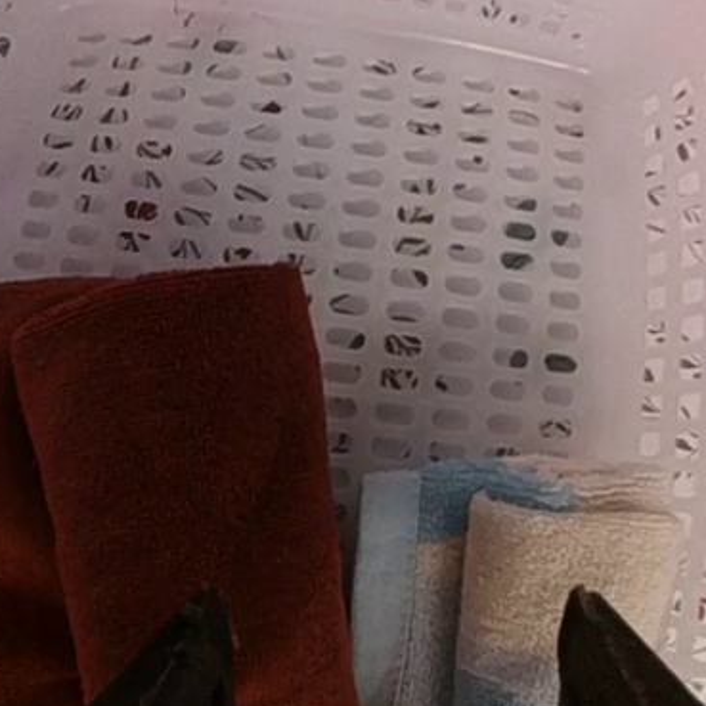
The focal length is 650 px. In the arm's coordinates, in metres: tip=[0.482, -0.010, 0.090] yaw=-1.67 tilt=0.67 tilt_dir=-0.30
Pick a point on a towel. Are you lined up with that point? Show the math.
Towel: at (414, 511)
Spot straight below the gripper: (361, 558)
Gap right in the image ≈ 0.013 m
Gap up in the image ≈ 0.011 m
Image right, in the arm's axes = (cos(yaw), sin(yaw)) = (cos(-1.67), sin(-1.67)) = (-0.099, -0.995)
Image up, in the arm's axes = (-sin(yaw), cos(yaw)) = (0.995, -0.099)
Move = gap right · image right + gap up · image up = 0.013 · (-0.099, -0.995) + 0.011 · (0.995, -0.099) = (0.010, -0.014) m
Target = tip + move = (0.482, -0.010) + (0.010, -0.014) = (0.492, -0.024) m
Distance to move = √(0.010² + (-0.014)²) = 0.017 m
Lined up (within 0.02 m)? 0.017 < 0.02, so yes
